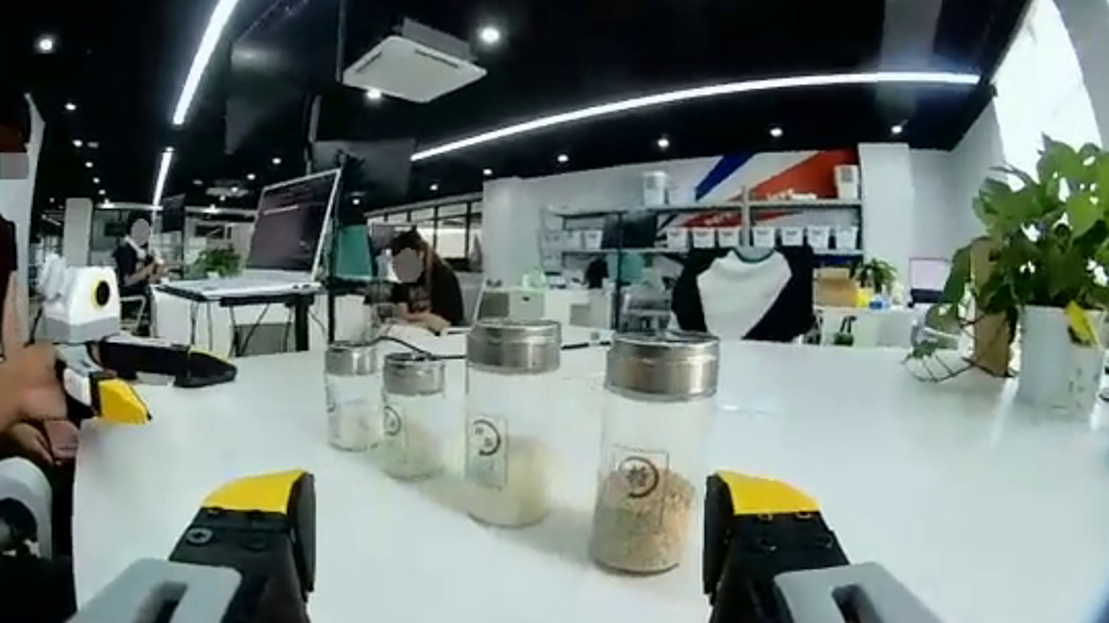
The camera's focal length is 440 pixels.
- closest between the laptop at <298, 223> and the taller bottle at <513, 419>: The taller bottle.
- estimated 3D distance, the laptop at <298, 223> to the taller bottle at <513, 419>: 80.5 cm.
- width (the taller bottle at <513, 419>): 4.7 cm.
